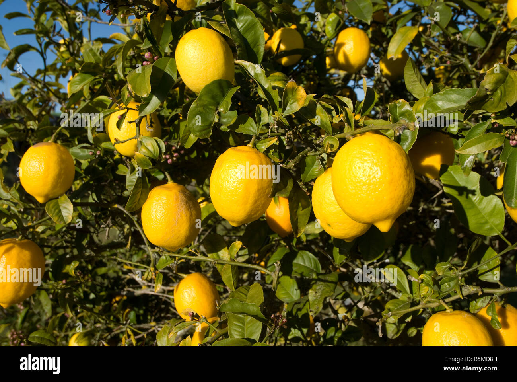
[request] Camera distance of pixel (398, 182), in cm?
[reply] About 35.9 centimetres.
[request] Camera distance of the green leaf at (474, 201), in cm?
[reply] About 46.0 centimetres.
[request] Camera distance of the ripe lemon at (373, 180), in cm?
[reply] About 35.8 centimetres.
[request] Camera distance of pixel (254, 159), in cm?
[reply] About 40.1 centimetres.
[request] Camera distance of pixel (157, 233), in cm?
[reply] About 47.1 centimetres.
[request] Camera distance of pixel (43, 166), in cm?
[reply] About 51.0 centimetres.
